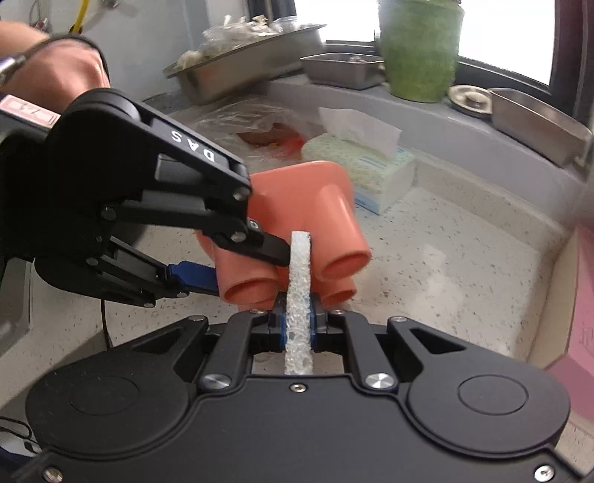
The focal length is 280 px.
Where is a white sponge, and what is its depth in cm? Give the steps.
Pixel: (299, 275)
Edge pixels: (286, 302), (310, 302)
Span in the image = 310 - 286 = 24 px
Physical span ≈ 1.1 cm
Distance from the camera = focal length × physical span / span in the image = 280 × 1.1 / 24 = 12.8 cm
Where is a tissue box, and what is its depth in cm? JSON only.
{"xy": [371, 167], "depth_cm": 30.6}
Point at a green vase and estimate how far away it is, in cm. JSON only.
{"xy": [420, 52], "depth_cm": 27.1}
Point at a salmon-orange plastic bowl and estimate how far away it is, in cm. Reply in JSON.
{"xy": [297, 186], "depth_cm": 17.6}
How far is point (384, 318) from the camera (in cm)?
23.0
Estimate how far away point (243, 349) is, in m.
0.07
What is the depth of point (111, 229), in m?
0.10
